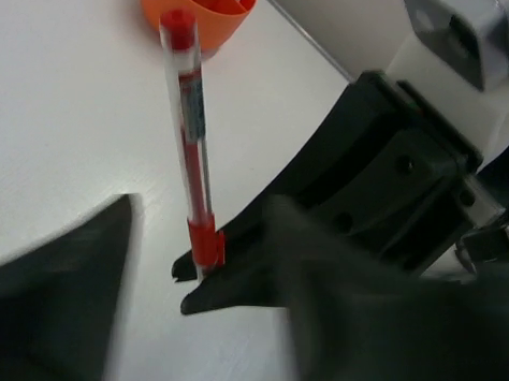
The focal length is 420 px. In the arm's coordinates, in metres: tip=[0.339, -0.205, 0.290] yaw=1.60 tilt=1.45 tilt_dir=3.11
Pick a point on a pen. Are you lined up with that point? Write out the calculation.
Pen: at (201, 204)
Going straight down, the gripper lands at: (201, 203)
Offset right in the image ≈ -0.001 m
Offset up in the image ≈ -0.001 m
Image right, in the arm's axes = (cos(yaw), sin(yaw)) = (cos(1.60), sin(1.60)) = (-0.029, 1.000)
Image up, in the arm's axes = (-sin(yaw), cos(yaw)) = (-1.000, -0.029)
Move = offset right × image right + offset up × image up = -0.001 × (-0.029, 1.000) + (-0.001) × (-1.000, -0.029) = (0.001, -0.001) m
New position = tip + move = (0.339, -0.205) + (0.001, -0.001) = (0.340, -0.206) m
Length of the move = √(0.001² + (-0.001)²) = 0.001 m
Lined up (within 0.02 m)? 0.001 < 0.02, so yes
